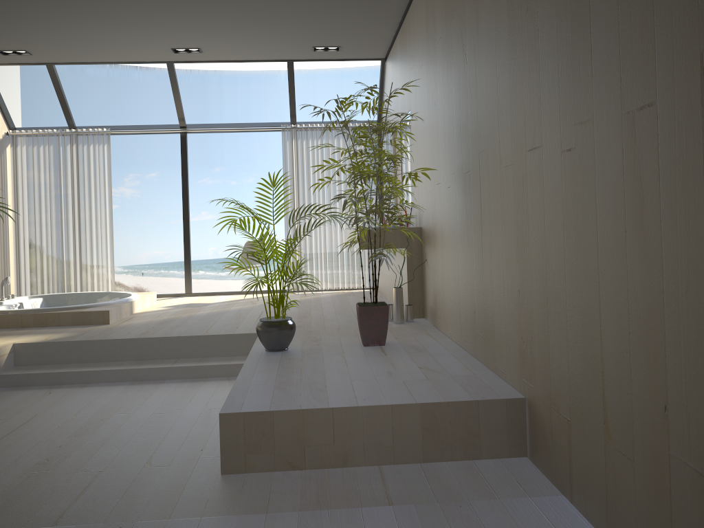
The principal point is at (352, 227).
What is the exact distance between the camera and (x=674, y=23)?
154 centimetres

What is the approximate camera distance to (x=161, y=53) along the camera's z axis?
6.64 metres

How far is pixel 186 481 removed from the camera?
2559 mm

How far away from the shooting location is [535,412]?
260cm

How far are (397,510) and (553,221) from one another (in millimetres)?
1233

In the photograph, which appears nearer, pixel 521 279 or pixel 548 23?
pixel 548 23

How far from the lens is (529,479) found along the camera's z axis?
8.10 feet

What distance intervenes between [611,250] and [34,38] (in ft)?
19.7

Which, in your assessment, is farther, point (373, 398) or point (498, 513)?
point (373, 398)

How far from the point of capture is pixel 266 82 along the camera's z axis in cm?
1789

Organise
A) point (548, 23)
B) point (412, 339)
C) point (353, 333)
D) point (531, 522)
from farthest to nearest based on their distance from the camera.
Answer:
1. point (353, 333)
2. point (412, 339)
3. point (548, 23)
4. point (531, 522)

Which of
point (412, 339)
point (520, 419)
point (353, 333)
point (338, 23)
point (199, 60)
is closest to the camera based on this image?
point (520, 419)

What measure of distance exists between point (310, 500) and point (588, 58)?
1895mm

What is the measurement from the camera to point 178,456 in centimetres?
286

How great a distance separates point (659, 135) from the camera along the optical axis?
63.9 inches

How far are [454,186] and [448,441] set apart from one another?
177 centimetres

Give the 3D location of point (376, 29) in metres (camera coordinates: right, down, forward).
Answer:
(0.24, -1.97, 6.07)

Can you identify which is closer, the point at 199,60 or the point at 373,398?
the point at 373,398

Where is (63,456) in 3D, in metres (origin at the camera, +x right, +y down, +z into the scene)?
(-1.37, 1.09, 2.90)

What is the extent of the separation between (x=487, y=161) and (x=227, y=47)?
13.7ft

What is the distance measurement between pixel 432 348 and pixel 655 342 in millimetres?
2273

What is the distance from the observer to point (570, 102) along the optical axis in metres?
2.17

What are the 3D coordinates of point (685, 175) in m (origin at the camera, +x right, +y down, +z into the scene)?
(0.83, -0.13, 1.51)
